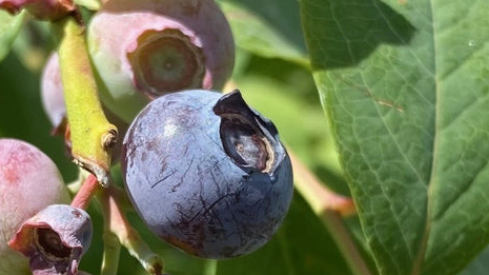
Question: Estimate the blueberry at (206, 173)'s real width, not how big it looks in the image. Answer in centimeters.
Answer: 1.5

Question: Please tell me the depth of the berry stalk at (83, 102) as seen from the camera. Answer in centimeters.
Answer: 13.1

Question: How far back from the lens is the berry cluster at (166, 185) in centimeters?
Answer: 12.4

